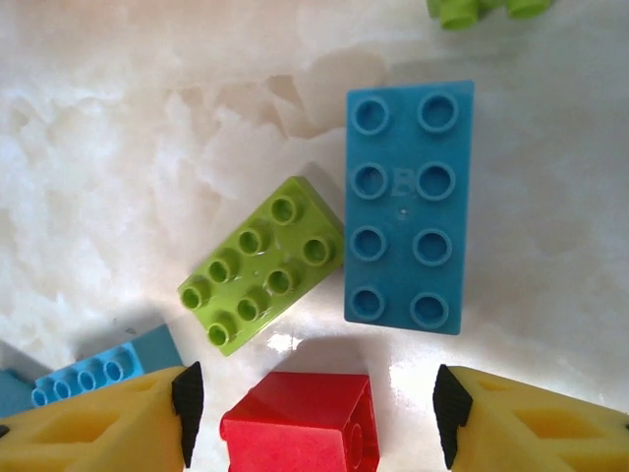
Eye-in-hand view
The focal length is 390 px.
Straight-line distance, the lime lego located at 264,264 to the red lego located at 300,423: 5.0 centimetres.
The camera depth at the blue lego located at 411,206 is 9.9 centimetres.
In the real scene, point 146,403 and the blue lego located at 411,206 are separated by 7.3 centimetres, point to point.
Of the red lego located at 300,423 and the lime lego located at 264,264, nearest the camera position is the red lego.
Measured from the camera, the closer of point 297,20 and point 146,403 is point 146,403.
Of point 476,412 and point 472,260, the one farther from the camera is point 472,260.
